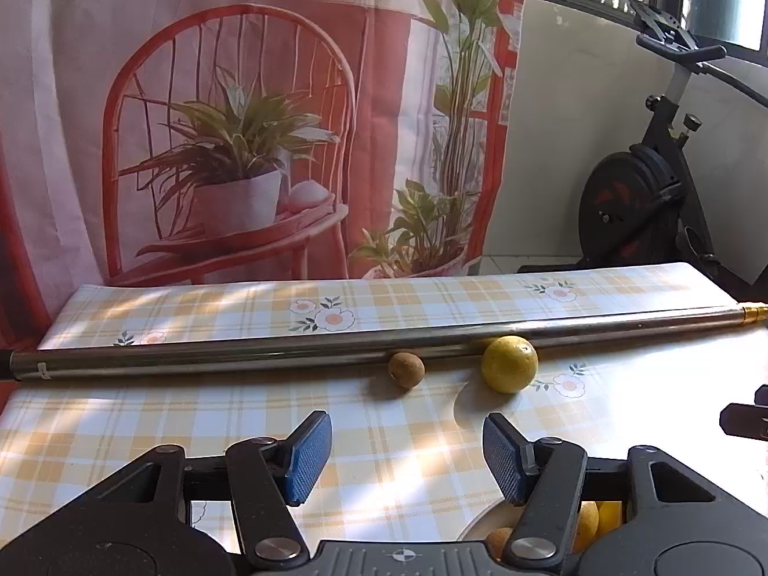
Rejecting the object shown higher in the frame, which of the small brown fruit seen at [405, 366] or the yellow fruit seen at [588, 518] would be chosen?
the yellow fruit
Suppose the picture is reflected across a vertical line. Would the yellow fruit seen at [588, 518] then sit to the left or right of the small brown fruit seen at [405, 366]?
left
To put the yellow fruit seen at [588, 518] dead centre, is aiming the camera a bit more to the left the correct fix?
no
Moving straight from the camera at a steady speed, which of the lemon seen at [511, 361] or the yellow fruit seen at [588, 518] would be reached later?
the lemon
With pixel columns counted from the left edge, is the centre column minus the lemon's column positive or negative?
negative
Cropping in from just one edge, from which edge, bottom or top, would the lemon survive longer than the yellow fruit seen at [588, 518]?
bottom
